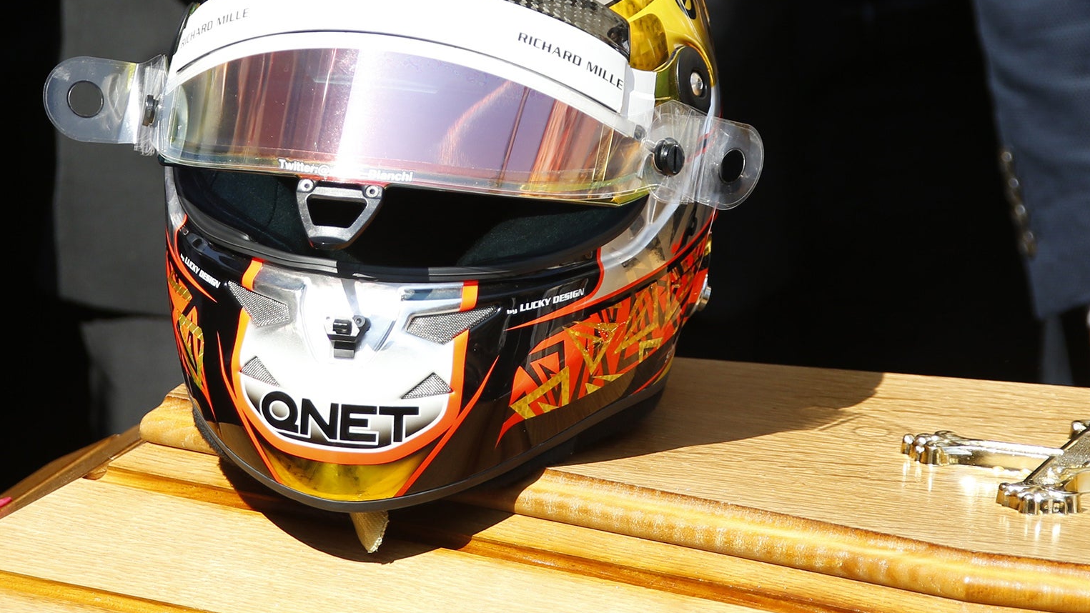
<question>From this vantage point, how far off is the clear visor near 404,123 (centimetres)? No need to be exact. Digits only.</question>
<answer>84</answer>
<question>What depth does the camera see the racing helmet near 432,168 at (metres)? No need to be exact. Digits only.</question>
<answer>0.84</answer>
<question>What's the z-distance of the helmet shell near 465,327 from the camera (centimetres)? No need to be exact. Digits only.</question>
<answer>85</answer>
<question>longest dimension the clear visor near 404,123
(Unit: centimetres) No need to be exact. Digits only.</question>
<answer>31</answer>
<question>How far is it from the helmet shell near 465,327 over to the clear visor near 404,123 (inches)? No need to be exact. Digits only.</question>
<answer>4</answer>
